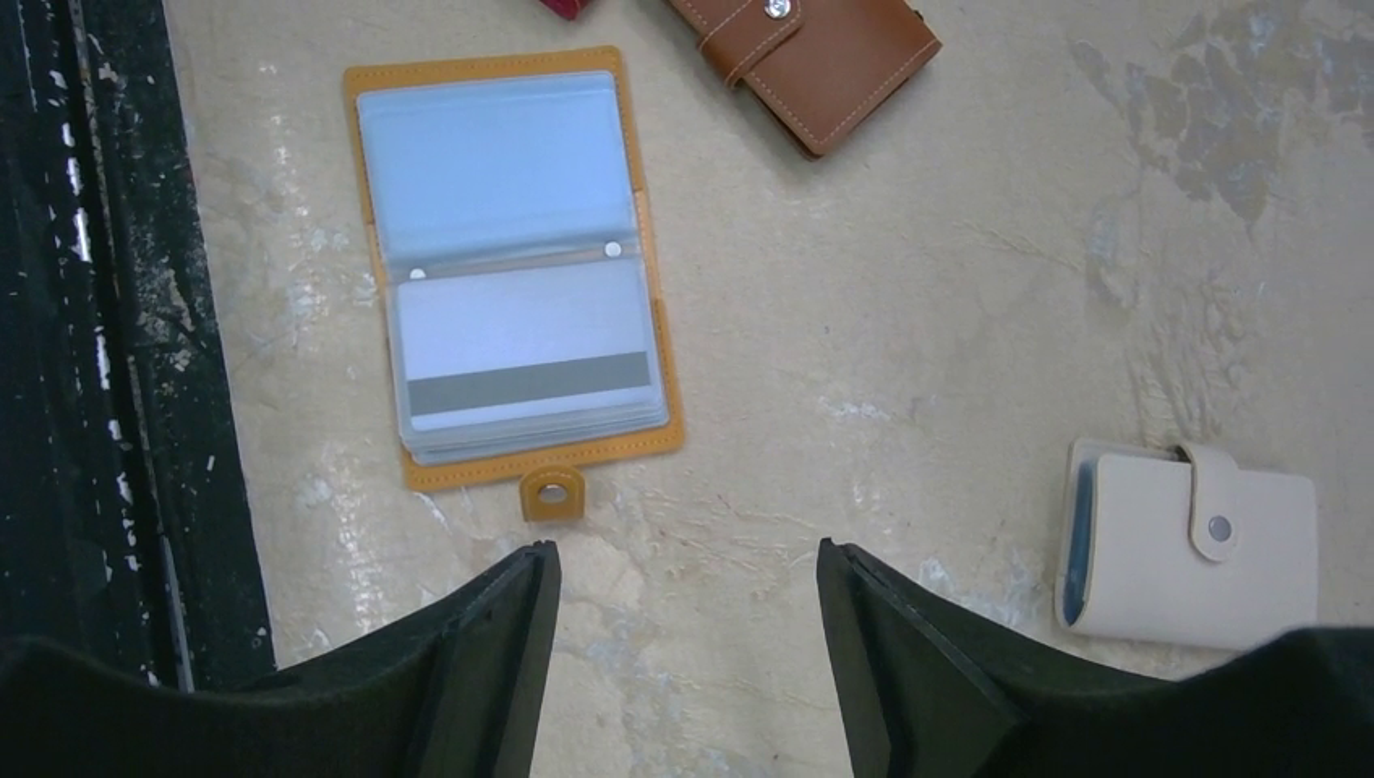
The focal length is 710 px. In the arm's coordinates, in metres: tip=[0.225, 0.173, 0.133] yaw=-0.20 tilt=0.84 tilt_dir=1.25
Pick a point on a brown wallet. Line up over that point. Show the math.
Brown wallet: at (822, 55)
Going straight down, the gripper lands at: (643, 524)
Offset right in the picture ≈ 0.066 m
Offset up in the picture ≈ 0.179 m
Picture right, in the arm's axes = (cos(yaw), sin(yaw)) = (cos(-0.20), sin(-0.20)) = (0.980, -0.199)
Picture up, in the arm's axes = (-sin(yaw), cos(yaw)) = (0.199, 0.980)
Move = offset right · picture right + offset up · picture up = 0.066 · (0.980, -0.199) + 0.179 · (0.199, 0.980) = (0.100, 0.162) m
Goal = tip + move = (0.225, 0.173) + (0.100, 0.162) = (0.325, 0.335) m
Length of the move = √(0.100² + 0.162²) = 0.190 m
Lined up before moving (within 0.02 m)? 0.190 ≥ 0.02, so no
